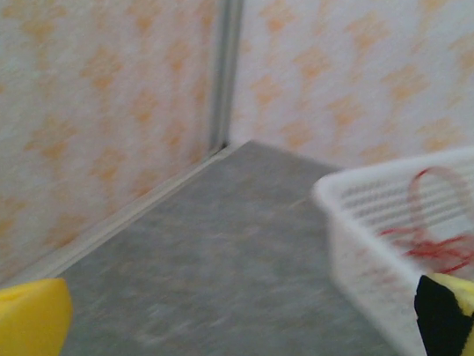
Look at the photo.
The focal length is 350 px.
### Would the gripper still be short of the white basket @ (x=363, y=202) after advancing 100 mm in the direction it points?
Yep.

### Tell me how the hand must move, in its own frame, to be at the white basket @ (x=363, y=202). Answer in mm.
Right by 124 mm, down by 119 mm, forward by 240 mm.

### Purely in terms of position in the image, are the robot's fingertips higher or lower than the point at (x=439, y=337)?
Higher.

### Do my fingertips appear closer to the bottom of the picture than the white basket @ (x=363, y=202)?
Yep.

